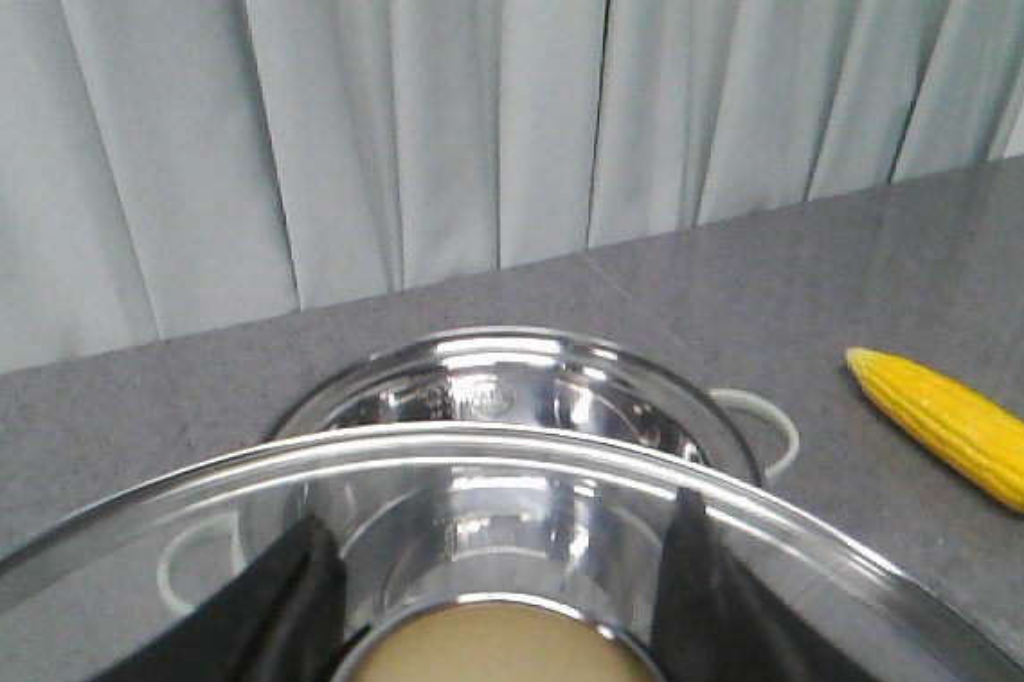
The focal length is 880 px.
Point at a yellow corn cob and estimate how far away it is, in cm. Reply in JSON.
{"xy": [994, 448], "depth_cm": 56.0}
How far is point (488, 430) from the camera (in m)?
0.187
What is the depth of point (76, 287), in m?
0.674
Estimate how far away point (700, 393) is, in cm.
44.6
